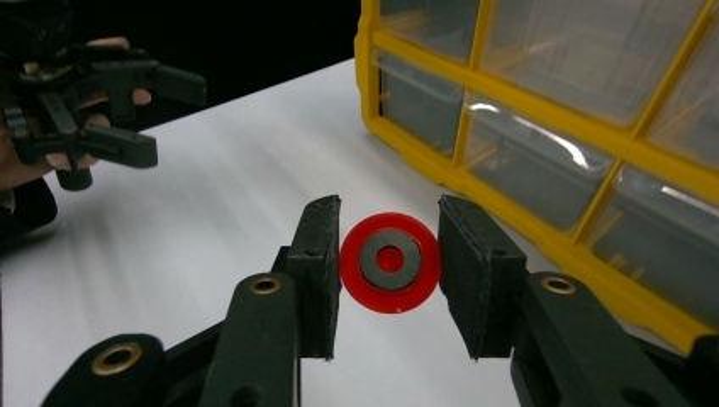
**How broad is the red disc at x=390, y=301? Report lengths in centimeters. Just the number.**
2.3

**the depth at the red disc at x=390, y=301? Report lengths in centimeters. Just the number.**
8.6

